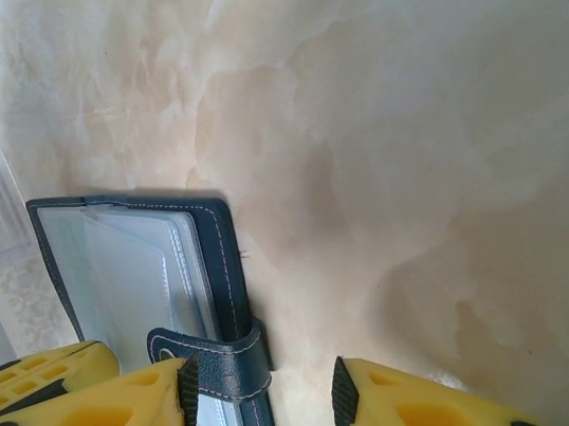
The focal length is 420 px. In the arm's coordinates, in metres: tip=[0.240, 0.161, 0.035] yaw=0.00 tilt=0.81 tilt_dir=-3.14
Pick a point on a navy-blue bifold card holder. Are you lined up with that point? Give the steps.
Navy-blue bifold card holder: at (146, 272)
Spot straight below the gripper: (337, 323)
Error right in the picture ≈ -0.079 m
Error up in the picture ≈ -0.014 m, ignoring height (the point only appears above the landing spot because of the viewpoint)
Picture right, in the arm's axes = (cos(yaw), sin(yaw)) = (cos(0.00), sin(0.00)) = (1.000, 0.000)
Picture up, in the arm's axes = (-sin(yaw), cos(yaw)) = (0.000, 1.000)
Move = error right × picture right + error up × picture up = -0.079 × (1.000, 0.000) + (-0.014) × (0.000, 1.000) = (-0.079, -0.014) m
New position = tip + move = (0.240, 0.161) + (-0.079, -0.014) = (0.161, 0.147) m
Length of the move = √((-0.079)² + (-0.014)²) = 0.080 m
Lined up (within 0.02 m)? 0.080 ≥ 0.02, so no
